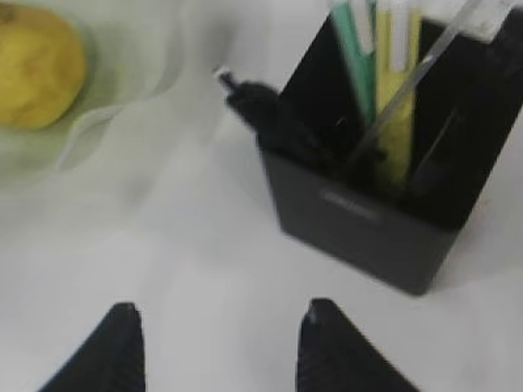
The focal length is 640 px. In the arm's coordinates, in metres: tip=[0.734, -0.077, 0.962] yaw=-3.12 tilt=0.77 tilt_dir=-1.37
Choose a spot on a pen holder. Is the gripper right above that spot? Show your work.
Pen holder: pixel (399, 241)
Where the gripper would land: (279, 369)
Gap right in the picture ≈ 0.050 m
Gap up in the picture ≈ 0.041 m
Picture right, in the arm's axes = (cos(yaw), sin(yaw)) = (cos(-3.12), sin(-3.12)) = (-1.000, -0.022)
Picture up, in the arm's axes = (-sin(yaw), cos(yaw)) = (0.022, -1.000)
Move = gap right × picture right + gap up × picture up = 0.050 × (-1.000, -0.022) + 0.041 × (0.022, -1.000) = (-0.049, -0.042) m
Target = tip + move = (0.734, -0.077) + (-0.049, -0.042) = (0.685, -0.119) m
Length of the move = √((-0.049)² + (-0.042)²) = 0.065 m
Lined up (within 0.02 m)? 0.065 ≥ 0.02, so no
